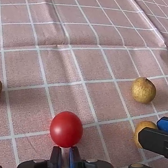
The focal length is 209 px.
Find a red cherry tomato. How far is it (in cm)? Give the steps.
Position in the image: (66, 129)
Endpoints: (49, 135), (82, 124)
Size in the image = sqrt((82 - 49)^2 + (135 - 124)^2) = 35 px
Actual size ≈ 2.7 cm
Distance = focal length * actual size / size in the image = 209 * 2.7 / 35 = 16.1 cm
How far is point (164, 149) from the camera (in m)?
0.134
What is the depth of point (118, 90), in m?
0.219
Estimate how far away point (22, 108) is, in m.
0.182
